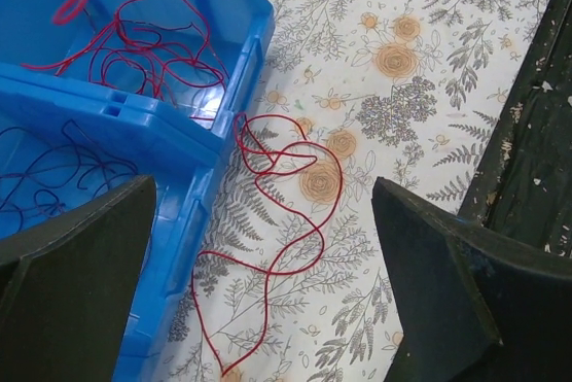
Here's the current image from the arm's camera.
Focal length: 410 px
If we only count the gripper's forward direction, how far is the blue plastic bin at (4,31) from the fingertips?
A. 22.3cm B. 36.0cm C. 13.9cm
A.

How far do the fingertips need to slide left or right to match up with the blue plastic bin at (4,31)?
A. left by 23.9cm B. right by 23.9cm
A.

